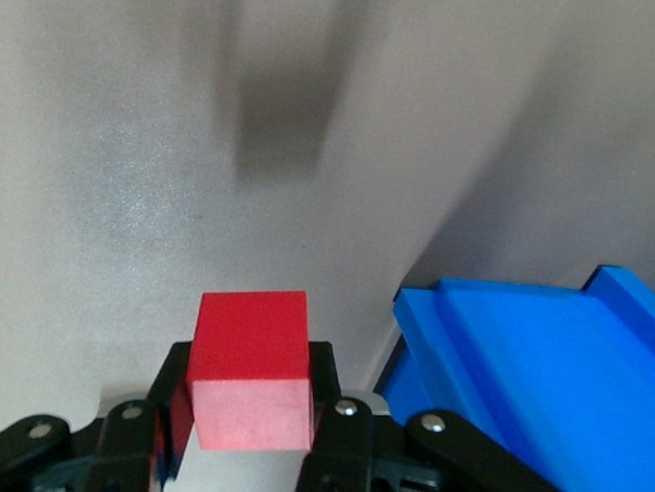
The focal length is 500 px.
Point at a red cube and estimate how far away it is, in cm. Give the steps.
Position in the image: (248, 371)
Edge pixels: (250, 293), (250, 449)
Size in the image = 449 - 293 = 156 px
Actual size: about 4.7 cm
Depth = focal length * actual size / size in the image = 500 * 4.7 / 156 = 15.1 cm
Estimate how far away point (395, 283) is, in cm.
26.5
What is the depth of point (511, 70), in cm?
20.8
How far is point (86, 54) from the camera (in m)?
0.18
